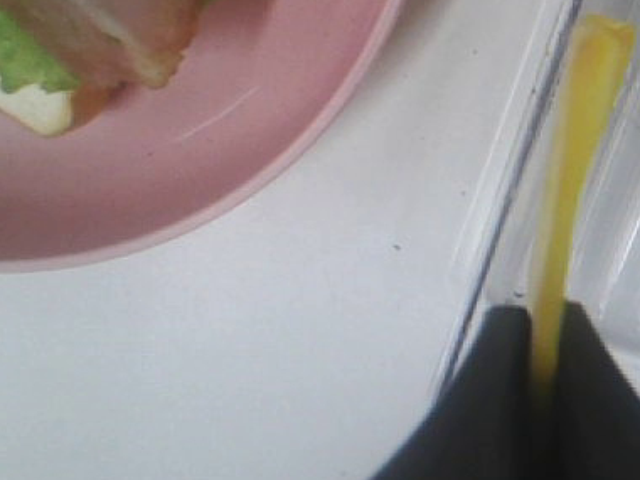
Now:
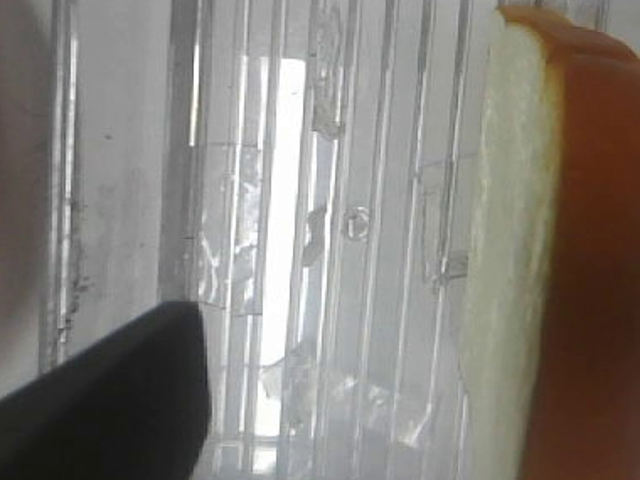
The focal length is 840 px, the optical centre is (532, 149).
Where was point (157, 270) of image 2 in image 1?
[566, 55]
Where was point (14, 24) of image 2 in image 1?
out of view
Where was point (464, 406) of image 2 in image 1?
out of view
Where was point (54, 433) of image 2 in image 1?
on the gripper
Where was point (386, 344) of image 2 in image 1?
out of view
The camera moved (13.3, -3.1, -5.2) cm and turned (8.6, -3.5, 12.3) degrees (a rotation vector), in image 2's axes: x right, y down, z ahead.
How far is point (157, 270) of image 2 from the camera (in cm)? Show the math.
Same point in image 1: (566, 55)
Lens distortion: small
Corrected for the turn = (566, 55) rotated by (-8.6, 3.5, -12.3) degrees = (610, 170)
Shift in x = 610 − 157 = 453 px
Pixels from centre = 610 − 532 = 78 px
Depth = (focal length × move right − pixels from centre × move ahead) / shift = (840 × 13.3 − 78 × (-5.2)) / 453 = (11172 − (-405.6)) / 453 = 11577.6 / 453 = 25.6 cm
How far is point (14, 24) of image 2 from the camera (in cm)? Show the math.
Same point in image 1: out of view, so can't triangulate
Estimated depth ≈ 24.8 cm
